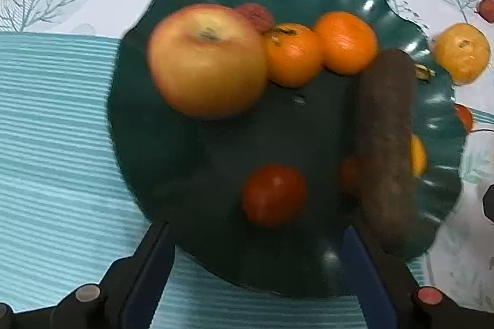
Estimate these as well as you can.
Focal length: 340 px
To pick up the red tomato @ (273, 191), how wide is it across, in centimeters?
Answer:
3.4 cm.
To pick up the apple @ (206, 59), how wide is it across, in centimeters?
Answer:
5.8 cm.
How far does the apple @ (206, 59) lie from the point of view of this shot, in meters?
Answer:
0.154 m.
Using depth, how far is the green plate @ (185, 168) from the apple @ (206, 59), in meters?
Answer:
0.065 m.
